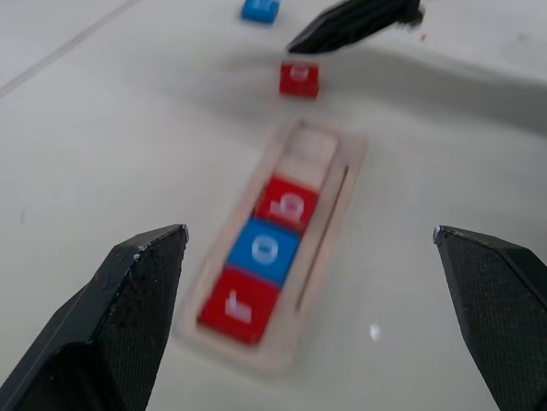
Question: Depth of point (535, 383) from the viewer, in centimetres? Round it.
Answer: 6 centimetres

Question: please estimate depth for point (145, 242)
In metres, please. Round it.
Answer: 0.08 metres

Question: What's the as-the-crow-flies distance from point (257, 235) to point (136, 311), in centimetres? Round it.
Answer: 13 centimetres

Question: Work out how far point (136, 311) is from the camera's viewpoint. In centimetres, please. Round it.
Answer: 7 centimetres

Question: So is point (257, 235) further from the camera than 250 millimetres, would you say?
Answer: nope

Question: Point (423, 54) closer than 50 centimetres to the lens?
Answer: yep

